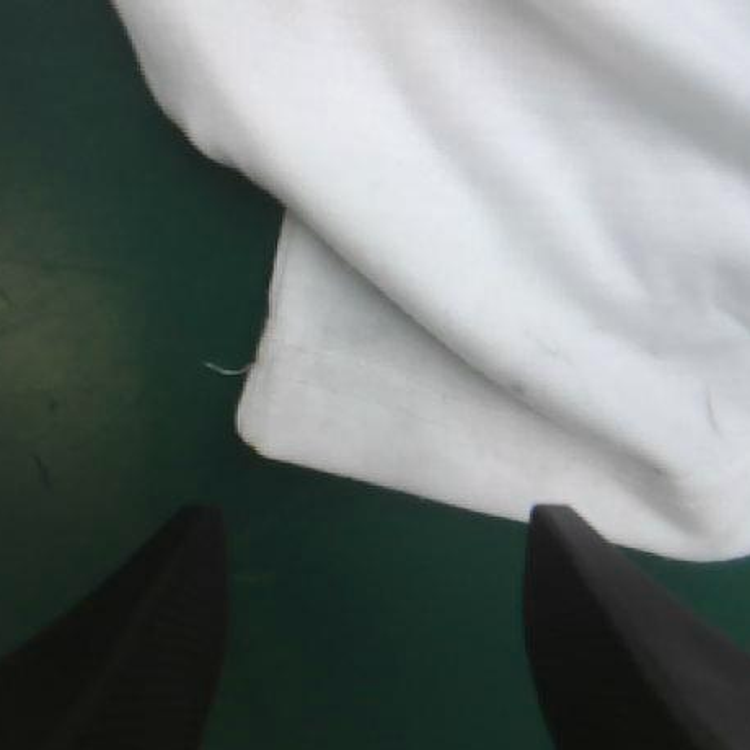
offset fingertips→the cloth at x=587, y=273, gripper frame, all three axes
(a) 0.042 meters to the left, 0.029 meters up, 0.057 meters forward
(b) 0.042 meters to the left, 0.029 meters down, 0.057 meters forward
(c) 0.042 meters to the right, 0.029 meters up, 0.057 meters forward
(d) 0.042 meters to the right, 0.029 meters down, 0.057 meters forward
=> (c) 0.042 meters to the right, 0.029 meters up, 0.057 meters forward
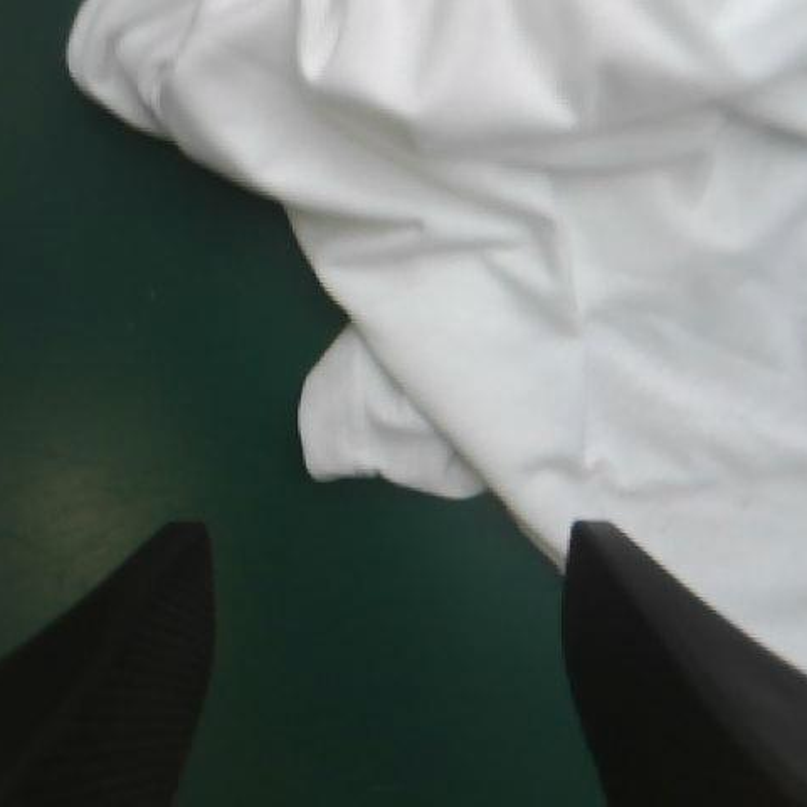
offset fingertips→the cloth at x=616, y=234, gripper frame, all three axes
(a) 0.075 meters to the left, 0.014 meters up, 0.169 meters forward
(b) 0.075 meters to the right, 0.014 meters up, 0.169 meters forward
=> (b) 0.075 meters to the right, 0.014 meters up, 0.169 meters forward
